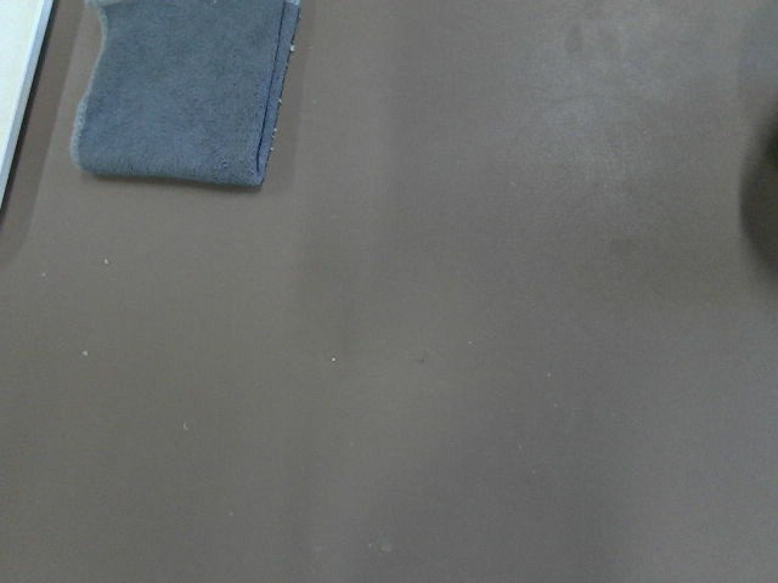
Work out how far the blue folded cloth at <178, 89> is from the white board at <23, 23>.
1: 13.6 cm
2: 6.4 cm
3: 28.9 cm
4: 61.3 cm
1
